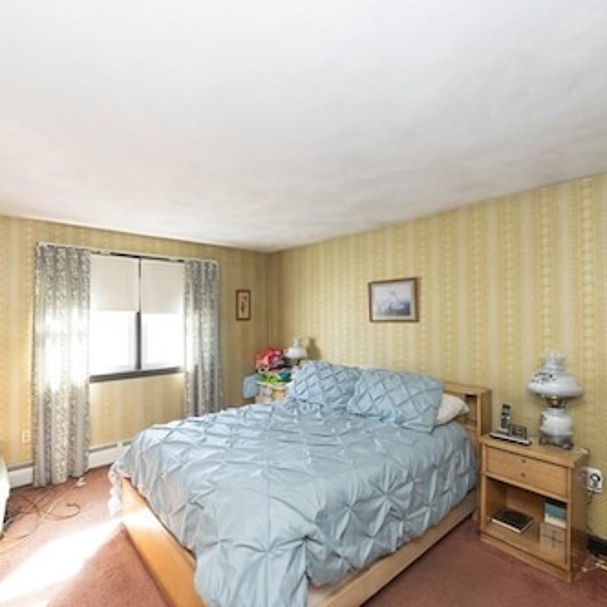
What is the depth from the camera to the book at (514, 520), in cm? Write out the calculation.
Edges: (494, 512), (529, 526)
Actual span across the view ≈ 24.4 cm
Span in the image = √((529 - 494)² + (526 - 512)²) = 38 px
Focal length ≈ 380 px
Distance from the camera = focal length × actual span / span in the image = 380 × 24.4 / 38 = 244.0 cm
